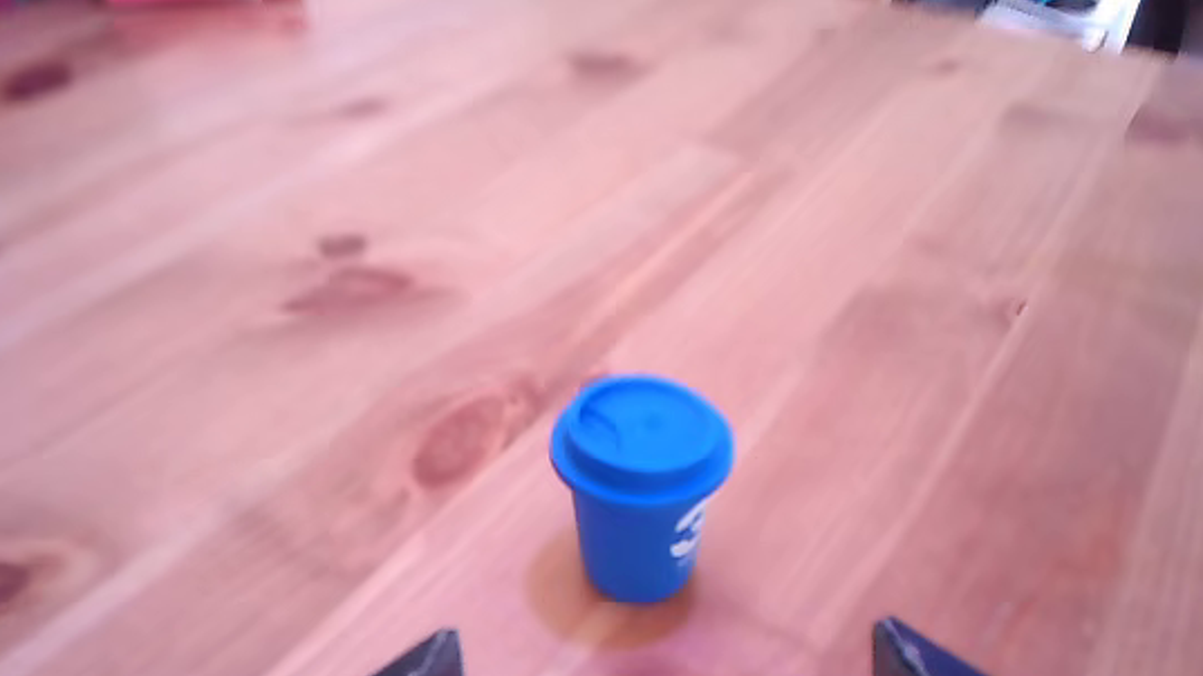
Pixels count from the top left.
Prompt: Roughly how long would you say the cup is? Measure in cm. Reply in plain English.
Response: Measured end to end, the cup is approximately 4.6cm.

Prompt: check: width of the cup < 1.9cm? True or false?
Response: false

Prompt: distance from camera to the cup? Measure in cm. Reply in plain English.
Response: The camera is separated from the cup by 19.1cm.

